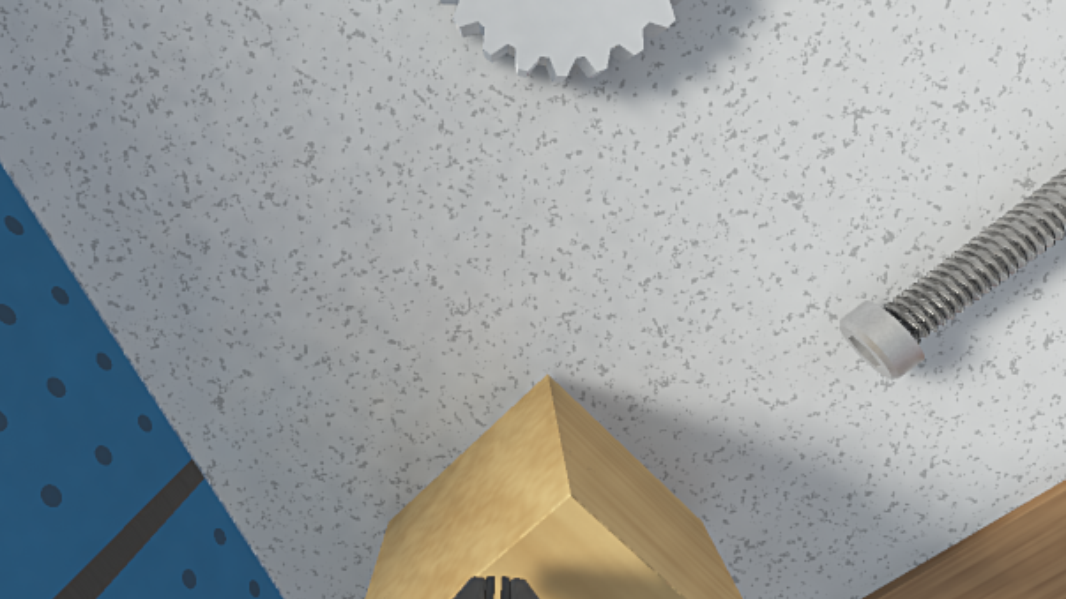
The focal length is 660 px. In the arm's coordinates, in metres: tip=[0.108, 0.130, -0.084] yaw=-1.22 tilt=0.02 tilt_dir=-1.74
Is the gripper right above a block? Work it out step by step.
Block: pixel (587, 571)
Where the gripper would land: (498, 564)
Gap right in the picture: about 0.016 m
Gap up in the picture: about 0.000 m
Picture right, in the arm's axes = (cos(yaw), sin(yaw)) = (cos(-1.22), sin(-1.22)) = (0.344, -0.939)
Picture up, in the arm's axes = (-sin(yaw), cos(yaw)) = (0.939, 0.344)
Move = gap right * picture right + gap up * picture up = 0.016 * (0.344, -0.939) + 0.000 * (0.939, 0.344) = (0.006, -0.015) m
New position = tip + move = (0.108, 0.130) + (0.006, -0.015) = (0.114, 0.115) m
Length of the move = sqrt(0.006^2 + (-0.015)^2) = 0.016 m
Lined up (within 0.02 m)? 0.016 < 0.02, so yes
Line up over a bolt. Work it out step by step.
Bolt: pixel (957, 281)
Where the gripper would land: (498, 564)
Gap right in the picture: about 0.101 m
Gap up in the picture: about 0.043 m
Picture right, in the arm's axes = (cos(yaw), sin(yaw)) = (cos(-1.22), sin(-1.22)) = (0.344, -0.939)
Picture up, in the arm's axes = (-sin(yaw), cos(yaw)) = (0.939, 0.344)
Move = gap right * picture right + gap up * picture up = 0.101 * (0.344, -0.939) + 0.043 * (0.939, 0.344) = (0.075, -0.080) m
New position = tip + move = (0.108, 0.130) + (0.075, -0.080) = (0.183, 0.050) m
Length of the move = sqrt(0.075^2 + (-0.080)^2) = 0.110 m
Lined up before moving (within 0.02 m)? 0.110 >= 0.02, so no
